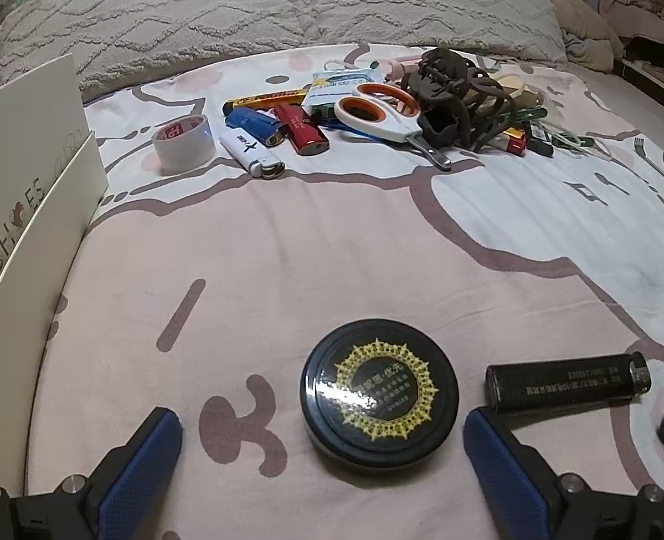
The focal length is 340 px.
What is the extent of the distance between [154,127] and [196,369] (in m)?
0.282

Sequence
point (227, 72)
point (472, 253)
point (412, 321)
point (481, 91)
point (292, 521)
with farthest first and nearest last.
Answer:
point (227, 72)
point (481, 91)
point (472, 253)
point (412, 321)
point (292, 521)

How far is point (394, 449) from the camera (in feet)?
0.266

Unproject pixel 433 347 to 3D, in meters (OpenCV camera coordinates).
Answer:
(0.032, 0.024, 0.102)

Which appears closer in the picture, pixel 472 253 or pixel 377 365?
pixel 377 365

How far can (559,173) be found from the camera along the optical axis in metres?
0.208

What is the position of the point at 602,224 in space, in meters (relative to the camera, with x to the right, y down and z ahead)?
(0.173, -0.036, 0.167)

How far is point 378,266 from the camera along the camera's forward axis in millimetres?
142

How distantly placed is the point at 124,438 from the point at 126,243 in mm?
114

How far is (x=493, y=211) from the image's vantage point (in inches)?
6.58

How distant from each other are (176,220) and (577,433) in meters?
0.211

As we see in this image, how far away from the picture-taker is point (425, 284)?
135 mm

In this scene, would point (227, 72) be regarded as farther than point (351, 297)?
Yes

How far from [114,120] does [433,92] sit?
33.4cm

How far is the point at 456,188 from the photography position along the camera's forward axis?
18.1 centimetres

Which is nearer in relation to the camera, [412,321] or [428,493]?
[428,493]

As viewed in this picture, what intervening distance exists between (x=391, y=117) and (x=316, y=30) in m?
0.473

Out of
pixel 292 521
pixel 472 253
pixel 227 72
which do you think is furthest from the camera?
pixel 227 72

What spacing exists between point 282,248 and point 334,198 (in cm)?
4.5

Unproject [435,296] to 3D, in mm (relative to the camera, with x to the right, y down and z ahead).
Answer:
(41, 10, 130)

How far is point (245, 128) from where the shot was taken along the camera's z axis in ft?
0.818

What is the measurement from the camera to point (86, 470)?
0.081 meters

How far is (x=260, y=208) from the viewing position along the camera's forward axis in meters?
0.176
